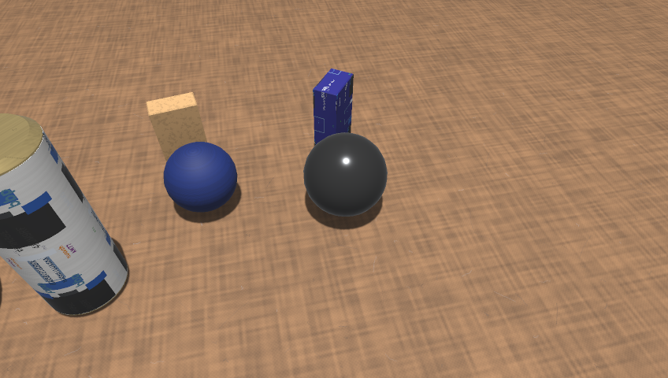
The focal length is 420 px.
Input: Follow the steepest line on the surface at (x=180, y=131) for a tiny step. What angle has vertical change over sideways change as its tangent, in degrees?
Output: 90
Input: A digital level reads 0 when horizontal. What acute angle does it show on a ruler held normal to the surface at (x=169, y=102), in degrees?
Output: 90
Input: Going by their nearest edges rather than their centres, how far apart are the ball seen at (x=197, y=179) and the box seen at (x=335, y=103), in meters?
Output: 0.081
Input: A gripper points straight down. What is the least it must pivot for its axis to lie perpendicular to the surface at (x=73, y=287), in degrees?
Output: 90
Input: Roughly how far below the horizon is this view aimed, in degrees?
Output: 47
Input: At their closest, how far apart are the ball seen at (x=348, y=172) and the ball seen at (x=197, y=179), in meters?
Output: 0.054
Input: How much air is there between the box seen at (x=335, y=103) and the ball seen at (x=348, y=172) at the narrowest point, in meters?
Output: 0.022
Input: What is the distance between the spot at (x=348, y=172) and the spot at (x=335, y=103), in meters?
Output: 0.078
